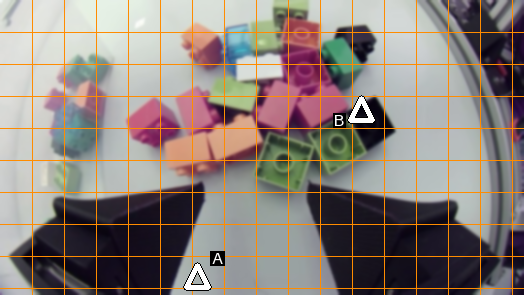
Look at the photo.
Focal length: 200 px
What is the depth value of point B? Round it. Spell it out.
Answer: Thirteen centimetres.
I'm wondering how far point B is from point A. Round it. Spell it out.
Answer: Nineteen centimetres.
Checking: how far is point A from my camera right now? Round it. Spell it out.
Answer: Thirteen centimetres.
